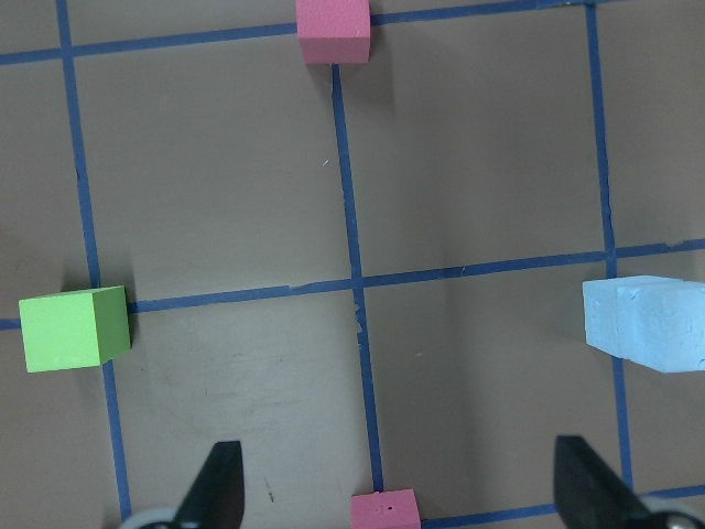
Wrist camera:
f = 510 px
Which way to the block near <72, 330> from the tool tip, left or right?
A) left
B) right
A)

Report the depth value at the block near <72, 330>.
A) 81.7 centimetres
B) 41.5 centimetres
C) 160.9 centimetres
B)

